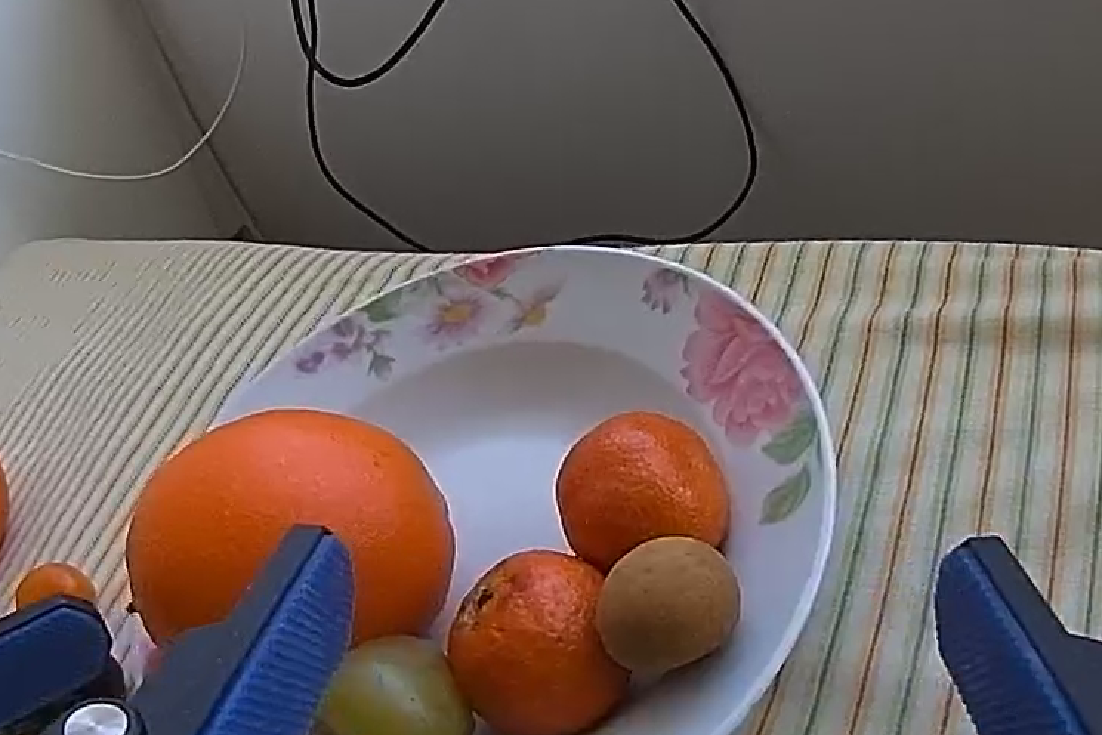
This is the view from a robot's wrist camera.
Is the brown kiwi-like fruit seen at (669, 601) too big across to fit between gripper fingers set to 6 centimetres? No
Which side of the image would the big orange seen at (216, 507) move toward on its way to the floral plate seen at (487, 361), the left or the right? right
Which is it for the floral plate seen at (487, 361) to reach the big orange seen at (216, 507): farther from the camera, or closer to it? closer
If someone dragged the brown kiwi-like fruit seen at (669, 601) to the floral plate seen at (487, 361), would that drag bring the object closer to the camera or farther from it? farther
